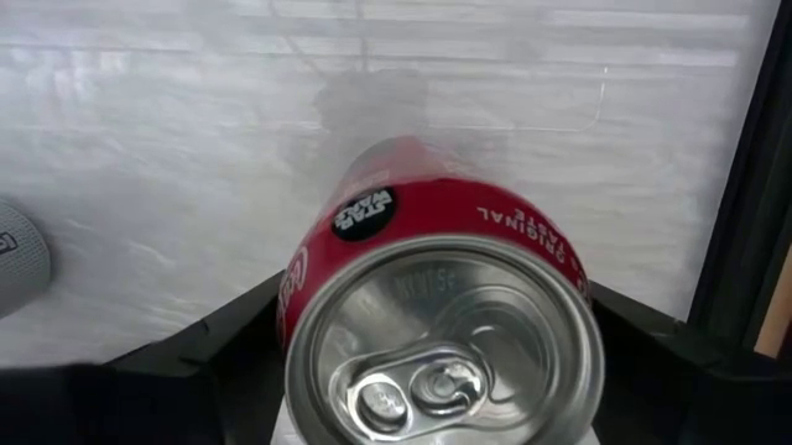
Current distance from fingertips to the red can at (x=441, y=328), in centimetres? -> 4.0 cm
